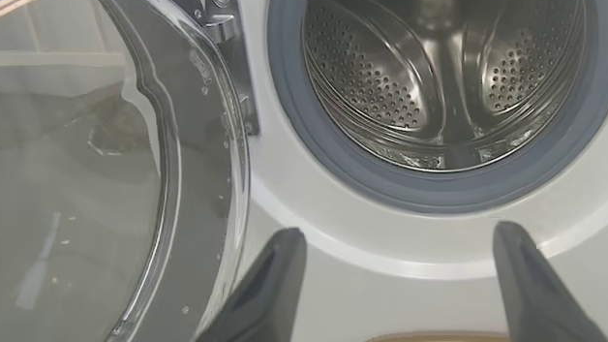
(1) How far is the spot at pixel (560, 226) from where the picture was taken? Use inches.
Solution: 18.6 inches
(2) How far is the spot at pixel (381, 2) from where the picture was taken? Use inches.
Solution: 26.5 inches
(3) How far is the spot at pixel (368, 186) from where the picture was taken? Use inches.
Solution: 19.7 inches
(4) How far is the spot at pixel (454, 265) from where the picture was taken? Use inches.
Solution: 20.7 inches
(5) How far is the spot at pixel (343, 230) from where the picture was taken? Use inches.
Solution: 20.9 inches
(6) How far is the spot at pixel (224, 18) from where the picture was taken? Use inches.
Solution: 16.5 inches
